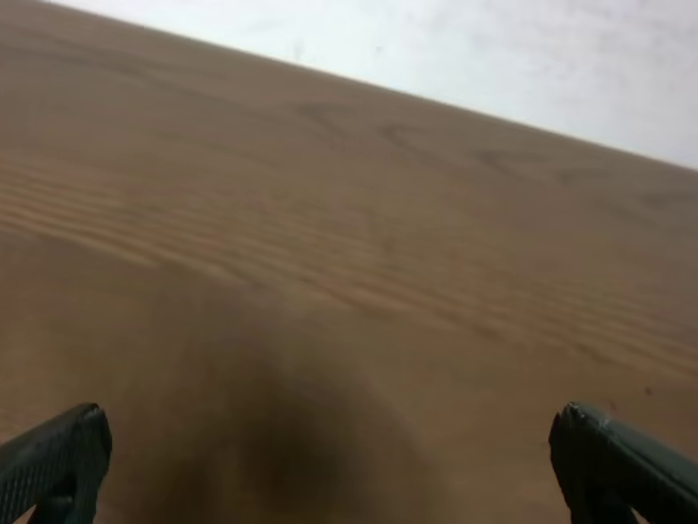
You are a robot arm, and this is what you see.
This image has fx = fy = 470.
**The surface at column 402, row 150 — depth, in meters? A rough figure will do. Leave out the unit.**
0.48

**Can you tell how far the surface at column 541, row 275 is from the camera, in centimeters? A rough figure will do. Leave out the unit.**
39

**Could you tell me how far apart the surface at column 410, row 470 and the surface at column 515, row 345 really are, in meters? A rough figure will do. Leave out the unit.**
0.13

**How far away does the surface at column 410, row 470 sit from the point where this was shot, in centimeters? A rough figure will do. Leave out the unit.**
25

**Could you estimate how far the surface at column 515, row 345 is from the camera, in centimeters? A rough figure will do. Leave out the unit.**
33

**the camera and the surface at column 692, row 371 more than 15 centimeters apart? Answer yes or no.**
Yes

